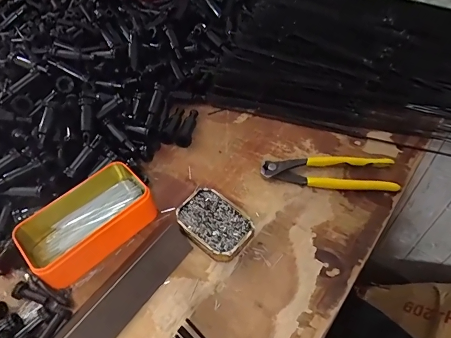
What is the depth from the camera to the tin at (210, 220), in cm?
42.1
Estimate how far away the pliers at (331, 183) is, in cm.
46.1
